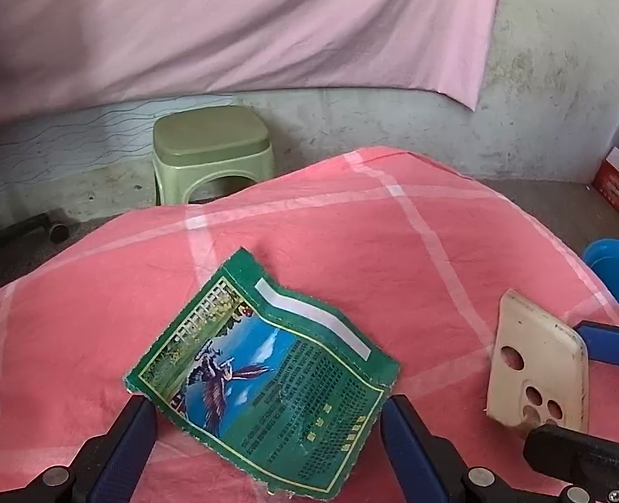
> Which lies at the greater depth: point 376,494 or point 531,174?
The more distant is point 531,174.
> Which has more distance from the camera: point 210,431 or point 525,165?
Point 525,165, I'd say.
> What's the difference between how far point 297,111 is and how far point 397,404 is from the camera?
Estimated 32.4 in.
> Camera-to-point 210,135 range?
Point 210,135 sits about 27.0 in away.
> What distance separates point 376,494 from point 210,135?
~27.5 in
> how far away is point 531,174 from point 397,404
They're about 64.8 in apart.
